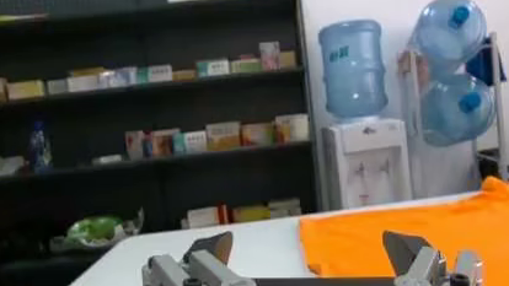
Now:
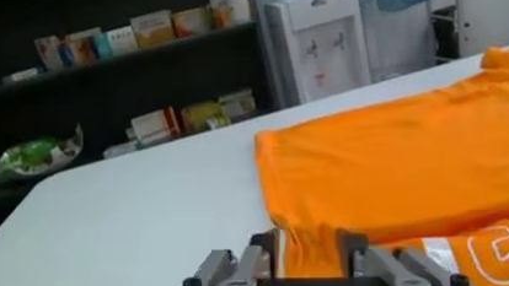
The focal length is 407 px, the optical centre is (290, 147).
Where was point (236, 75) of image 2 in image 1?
[288, 185]
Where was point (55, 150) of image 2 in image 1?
[118, 227]
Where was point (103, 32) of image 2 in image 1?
[182, 133]
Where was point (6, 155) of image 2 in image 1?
[77, 225]
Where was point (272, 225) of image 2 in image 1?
hidden
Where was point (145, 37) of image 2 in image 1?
[215, 141]
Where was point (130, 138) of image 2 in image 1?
[184, 227]
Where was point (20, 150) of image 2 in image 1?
[89, 223]
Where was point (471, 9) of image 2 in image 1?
out of view
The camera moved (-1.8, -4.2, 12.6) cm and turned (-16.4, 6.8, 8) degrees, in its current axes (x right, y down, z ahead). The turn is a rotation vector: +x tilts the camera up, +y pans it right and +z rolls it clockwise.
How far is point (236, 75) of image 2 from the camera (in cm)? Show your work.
Same point in image 1: (288, 185)
Lens distortion: small
Without the rotation = (288, 185) rotated by (16.4, -6.8, -8) degrees = (236, 71)
Parallax in y = 71 - 75 = -4 px, too small to triangulate
Depth by eye ~ 175.9 cm
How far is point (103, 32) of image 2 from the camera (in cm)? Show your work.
Same point in image 1: (182, 133)
Lens distortion: small
Without the rotation = (182, 133) rotated by (16.4, -6.8, -8) degrees = (112, 30)
Parallax in x = 112 - 103 = 9 px, too small to triangulate
Depth by eye ~ 154.1 cm
